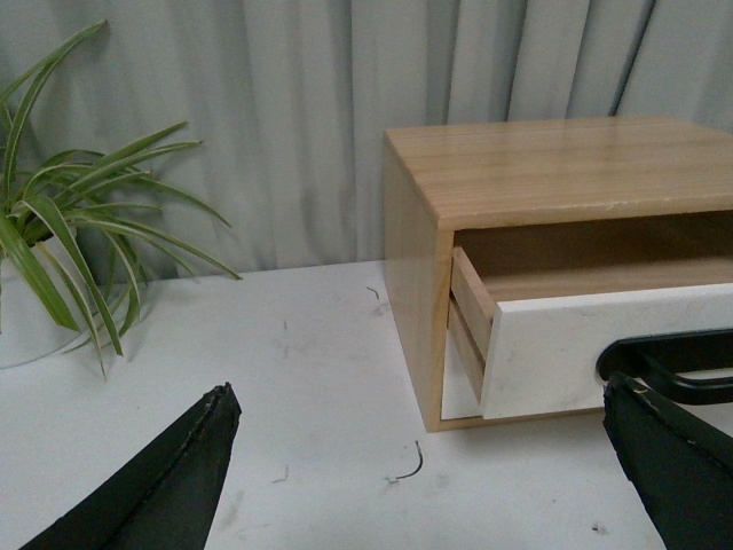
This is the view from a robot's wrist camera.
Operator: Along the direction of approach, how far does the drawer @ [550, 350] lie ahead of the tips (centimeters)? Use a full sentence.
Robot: Along the tool axis, the drawer @ [550, 350] sits beyond the tool tip by 11.4 cm.
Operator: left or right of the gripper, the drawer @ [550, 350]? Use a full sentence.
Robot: To center on the drawer @ [550, 350], the arm must translate right.
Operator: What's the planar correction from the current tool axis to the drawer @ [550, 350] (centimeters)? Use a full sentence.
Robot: To line the gripper up with the drawer @ [550, 350] in its own frame, it should move 8.9 cm right and 8.3 cm down.
